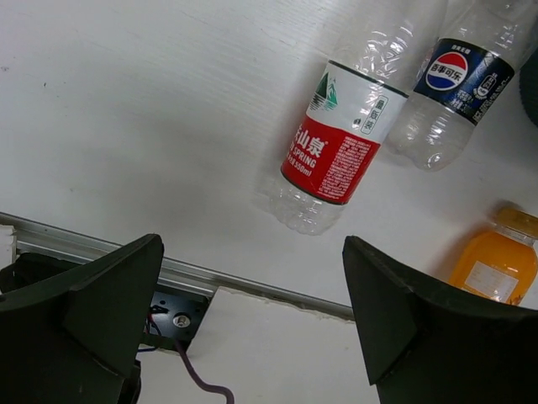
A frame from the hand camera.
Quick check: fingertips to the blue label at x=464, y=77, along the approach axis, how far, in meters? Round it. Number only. 0.13
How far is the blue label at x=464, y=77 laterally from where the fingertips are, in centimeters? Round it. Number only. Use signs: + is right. 14
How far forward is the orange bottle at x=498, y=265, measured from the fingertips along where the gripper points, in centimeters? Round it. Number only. 7
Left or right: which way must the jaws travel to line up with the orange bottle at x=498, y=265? right
